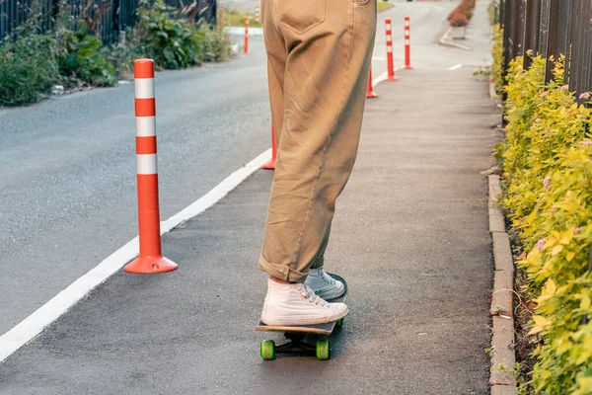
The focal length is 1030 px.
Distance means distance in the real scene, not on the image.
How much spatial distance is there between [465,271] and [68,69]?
42.1 ft

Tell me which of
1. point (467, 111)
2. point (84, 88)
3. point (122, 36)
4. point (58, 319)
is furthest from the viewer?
point (122, 36)

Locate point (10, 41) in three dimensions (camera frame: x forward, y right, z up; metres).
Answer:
(16.45, -4.58, 2.49)

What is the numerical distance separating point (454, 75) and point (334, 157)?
18865 millimetres

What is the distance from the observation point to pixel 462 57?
32281mm

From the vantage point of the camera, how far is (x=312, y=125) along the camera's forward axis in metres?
4.02

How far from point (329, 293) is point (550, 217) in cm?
164

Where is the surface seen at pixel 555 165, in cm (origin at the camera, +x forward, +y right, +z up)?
(427, 108, 13)

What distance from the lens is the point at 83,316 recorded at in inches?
191

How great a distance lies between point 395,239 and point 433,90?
12014 mm

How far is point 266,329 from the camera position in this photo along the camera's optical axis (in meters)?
4.18

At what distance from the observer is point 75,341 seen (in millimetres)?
4496

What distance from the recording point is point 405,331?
15.1 feet

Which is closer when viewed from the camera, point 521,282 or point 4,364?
point 4,364

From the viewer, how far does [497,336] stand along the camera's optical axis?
443 centimetres

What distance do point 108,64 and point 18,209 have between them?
428 inches

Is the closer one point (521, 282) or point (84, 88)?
point (521, 282)

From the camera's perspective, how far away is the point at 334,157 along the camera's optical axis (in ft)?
13.3

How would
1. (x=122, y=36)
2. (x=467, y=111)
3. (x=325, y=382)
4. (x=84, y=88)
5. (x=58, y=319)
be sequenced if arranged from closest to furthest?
(x=325, y=382) < (x=58, y=319) < (x=467, y=111) < (x=84, y=88) < (x=122, y=36)

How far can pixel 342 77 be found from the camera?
4008mm

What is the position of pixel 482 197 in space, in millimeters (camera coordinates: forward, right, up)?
(7895, 1438, -4)

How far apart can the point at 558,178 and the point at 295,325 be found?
1436 millimetres

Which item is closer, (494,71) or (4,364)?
(4,364)
